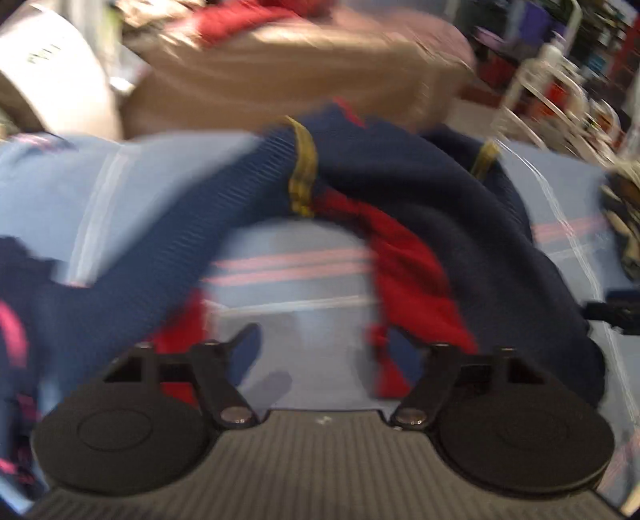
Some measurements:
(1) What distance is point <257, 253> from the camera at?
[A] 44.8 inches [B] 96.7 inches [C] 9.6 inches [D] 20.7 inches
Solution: C
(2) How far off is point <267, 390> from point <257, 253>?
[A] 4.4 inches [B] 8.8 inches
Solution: A
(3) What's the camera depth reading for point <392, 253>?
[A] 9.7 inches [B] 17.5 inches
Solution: A
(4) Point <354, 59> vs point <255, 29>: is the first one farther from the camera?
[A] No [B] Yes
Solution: B
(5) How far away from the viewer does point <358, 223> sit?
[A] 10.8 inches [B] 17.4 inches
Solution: A
